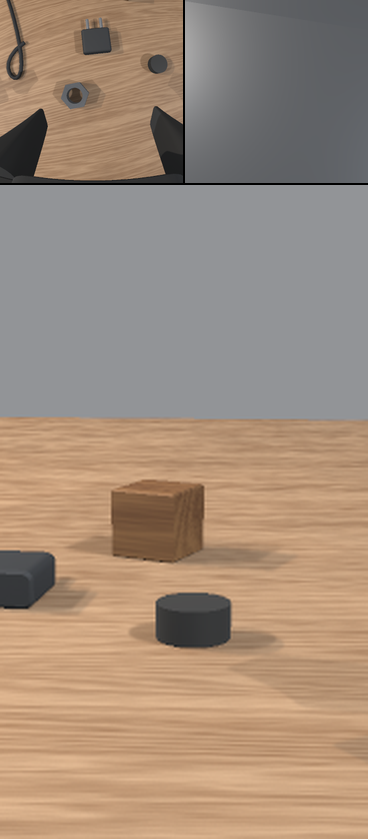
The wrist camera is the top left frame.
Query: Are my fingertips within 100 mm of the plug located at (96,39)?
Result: No.
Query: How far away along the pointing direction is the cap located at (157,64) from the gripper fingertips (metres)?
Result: ~0.122 m.
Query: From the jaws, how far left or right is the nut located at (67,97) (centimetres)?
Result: Left by 4.0 cm.
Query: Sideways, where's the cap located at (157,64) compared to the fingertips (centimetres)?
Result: Right by 8.3 cm.
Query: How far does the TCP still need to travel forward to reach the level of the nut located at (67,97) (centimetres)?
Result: ~9.7 cm.
